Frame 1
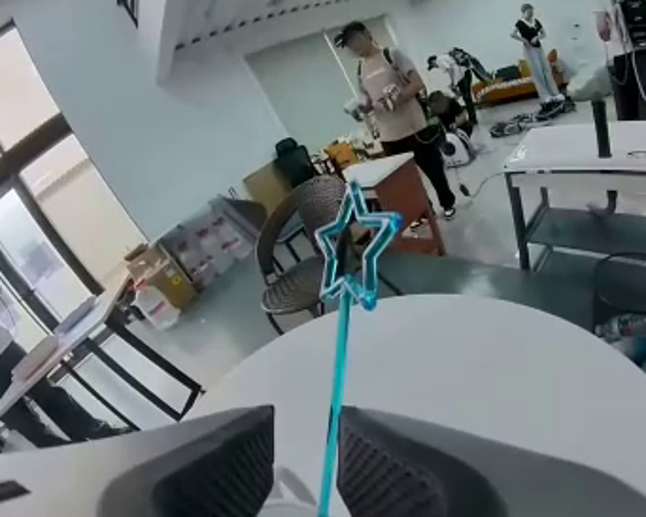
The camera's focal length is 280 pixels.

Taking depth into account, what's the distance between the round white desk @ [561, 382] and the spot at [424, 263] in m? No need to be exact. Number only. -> 1.5
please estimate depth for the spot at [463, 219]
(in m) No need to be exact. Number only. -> 2.2
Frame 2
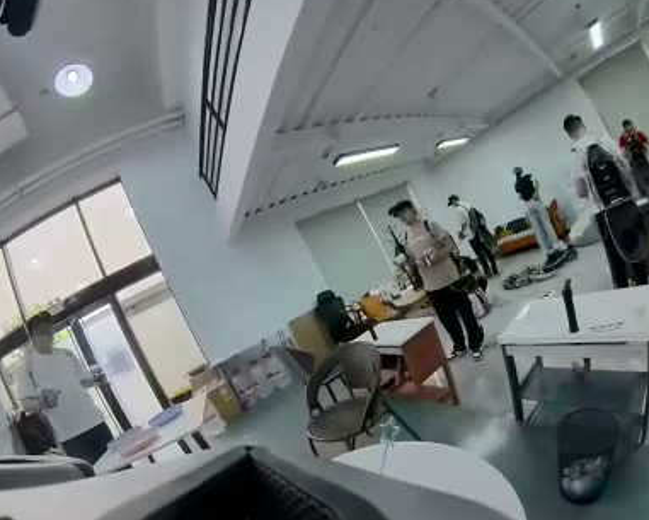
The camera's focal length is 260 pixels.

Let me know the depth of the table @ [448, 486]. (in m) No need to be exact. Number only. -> 0.4
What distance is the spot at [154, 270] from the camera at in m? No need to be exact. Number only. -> 3.6
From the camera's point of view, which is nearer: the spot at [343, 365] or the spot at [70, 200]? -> spot at [343, 365]
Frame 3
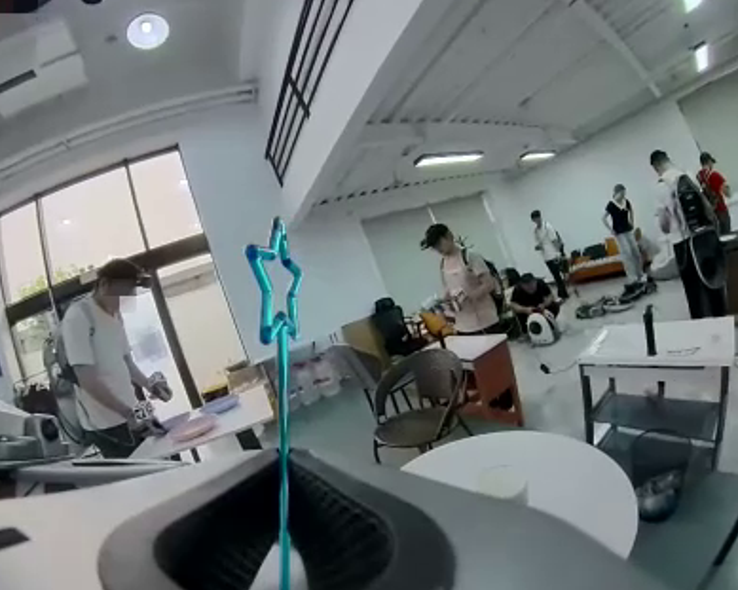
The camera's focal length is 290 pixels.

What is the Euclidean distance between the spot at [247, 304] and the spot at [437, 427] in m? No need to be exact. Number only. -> 3.2
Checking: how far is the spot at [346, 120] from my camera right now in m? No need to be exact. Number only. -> 2.1
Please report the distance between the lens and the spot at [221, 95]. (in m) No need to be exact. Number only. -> 3.6
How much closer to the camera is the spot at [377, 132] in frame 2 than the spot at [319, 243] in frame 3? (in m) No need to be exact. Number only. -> 0.6
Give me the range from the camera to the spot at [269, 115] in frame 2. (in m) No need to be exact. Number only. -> 1.9
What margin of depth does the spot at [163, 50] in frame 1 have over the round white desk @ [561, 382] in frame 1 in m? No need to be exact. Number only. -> 2.1
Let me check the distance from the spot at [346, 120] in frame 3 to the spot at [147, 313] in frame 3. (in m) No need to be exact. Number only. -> 3.7
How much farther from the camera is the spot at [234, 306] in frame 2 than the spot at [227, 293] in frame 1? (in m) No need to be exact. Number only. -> 1.1
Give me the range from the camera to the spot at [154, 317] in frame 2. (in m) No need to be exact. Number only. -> 3.4
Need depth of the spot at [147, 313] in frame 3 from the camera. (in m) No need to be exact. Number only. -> 3.3
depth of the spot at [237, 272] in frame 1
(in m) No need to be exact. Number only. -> 3.1
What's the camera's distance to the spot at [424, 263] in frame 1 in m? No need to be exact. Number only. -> 1.6
